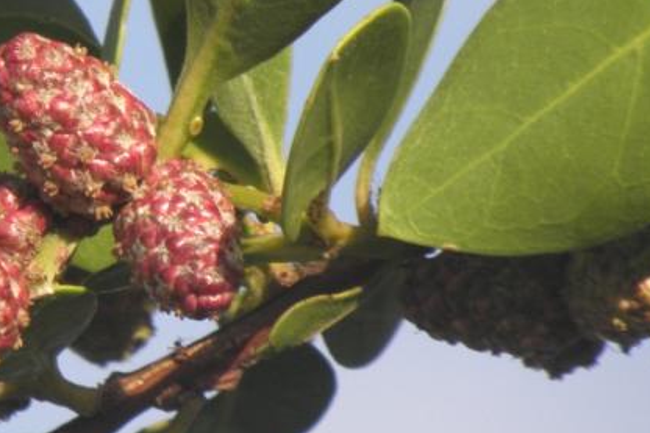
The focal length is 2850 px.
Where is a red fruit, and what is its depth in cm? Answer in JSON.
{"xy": [71, 125], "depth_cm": 16.8}
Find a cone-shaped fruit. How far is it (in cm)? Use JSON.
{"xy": [499, 308], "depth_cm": 18.3}
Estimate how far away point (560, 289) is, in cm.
18.4
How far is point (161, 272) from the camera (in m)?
0.167
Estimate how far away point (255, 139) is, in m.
0.188
